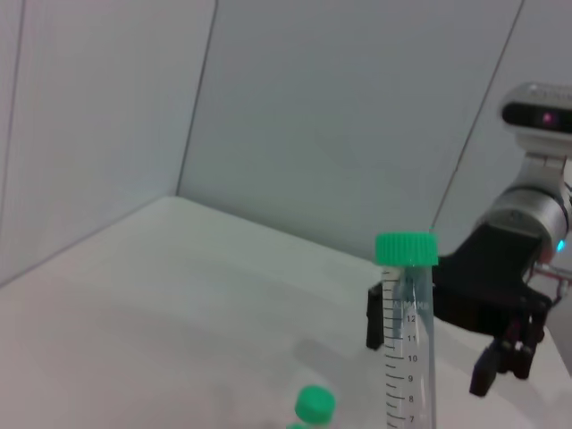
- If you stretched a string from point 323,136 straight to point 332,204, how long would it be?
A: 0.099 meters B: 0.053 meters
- A
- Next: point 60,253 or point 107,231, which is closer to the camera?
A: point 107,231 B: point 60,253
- B
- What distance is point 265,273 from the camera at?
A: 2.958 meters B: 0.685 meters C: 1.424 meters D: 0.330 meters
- B
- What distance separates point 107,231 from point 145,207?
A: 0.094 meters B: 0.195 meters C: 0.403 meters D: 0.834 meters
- A
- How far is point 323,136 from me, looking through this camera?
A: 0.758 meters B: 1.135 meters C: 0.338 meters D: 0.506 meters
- A
